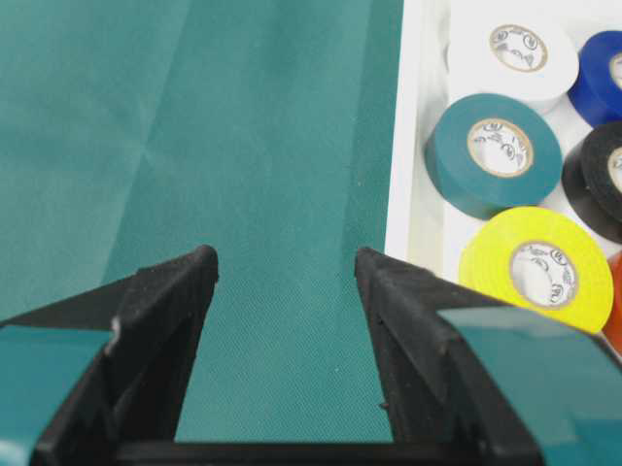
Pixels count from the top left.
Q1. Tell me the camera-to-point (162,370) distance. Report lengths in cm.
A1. 12.5

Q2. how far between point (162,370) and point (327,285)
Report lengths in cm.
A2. 19.2

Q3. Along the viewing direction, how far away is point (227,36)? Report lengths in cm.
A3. 37.1

